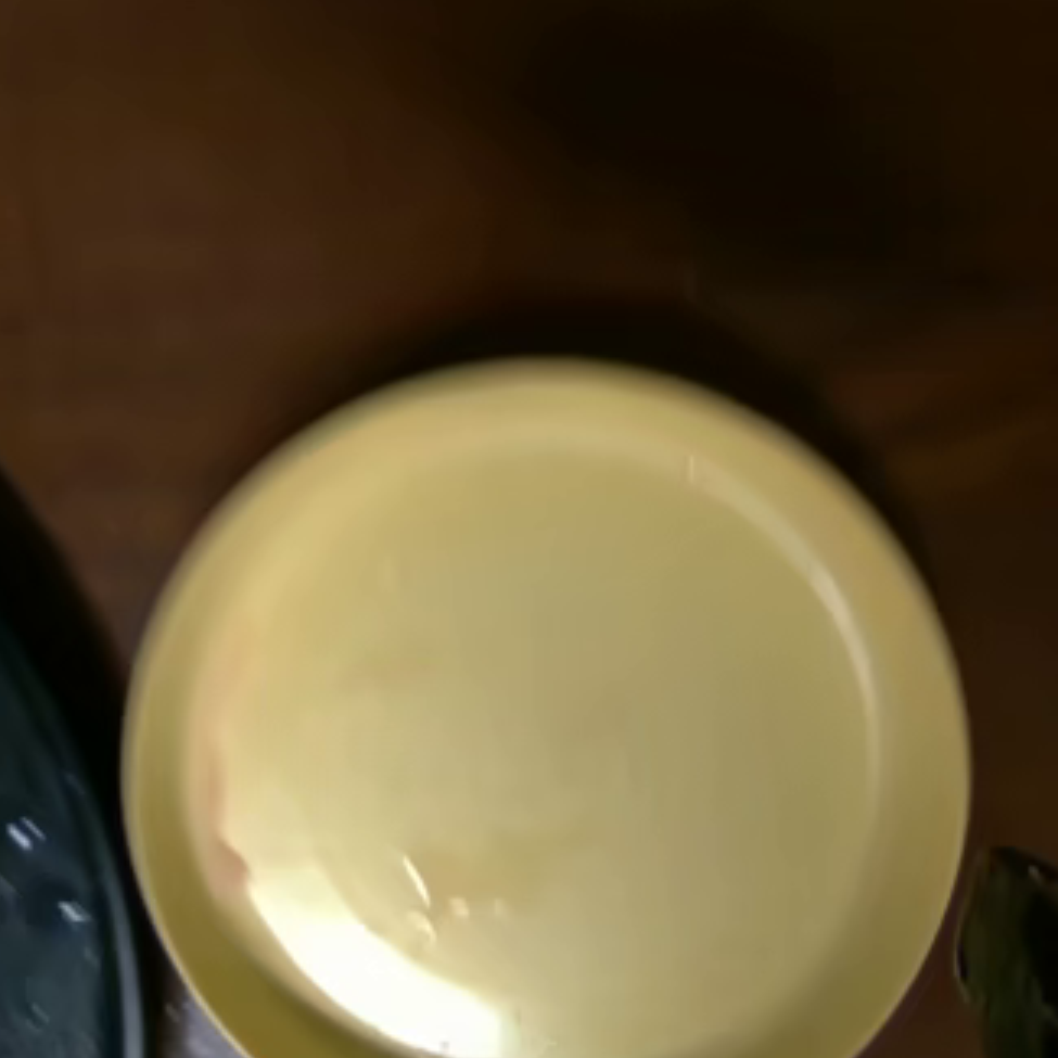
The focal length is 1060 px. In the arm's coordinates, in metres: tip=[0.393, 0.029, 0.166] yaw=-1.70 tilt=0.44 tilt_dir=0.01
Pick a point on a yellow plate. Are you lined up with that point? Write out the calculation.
Yellow plate: at (551, 724)
Going straight down, the gripper lands at: (454, 714)
Gap right in the picture ≈ 0.024 m
Gap up in the picture ≈ -0.003 m
Picture right, in the arm's axes = (cos(yaw), sin(yaw)) = (cos(-1.70), sin(-1.70)) = (-0.129, -0.992)
Picture up, in the arm's axes = (-sin(yaw), cos(yaw)) = (0.992, -0.129)
Move = gap right × picture right + gap up × picture up = 0.024 × (-0.129, -0.992) + (-0.003) × (0.992, -0.129) = (-0.006, -0.023) m
Goal = tip + move = (0.393, 0.029) + (-0.006, -0.023) = (0.387, 0.006) m
Distance to move = √((-0.006)² + (-0.023)²) = 0.024 m
Lined up (within 0.02 m)? 0.024 ≥ 0.02, so no
